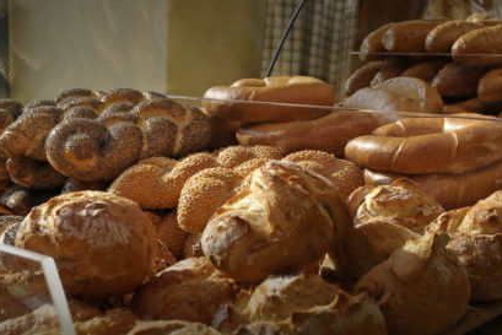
[request] please estimate depth for the flour dusted loaf located at (92, 242)
I need it in cm. Round it.
[reply] 72
[request] the flour dusted loaf located at (92, 242) broader than 14 centimeters
[reply] No
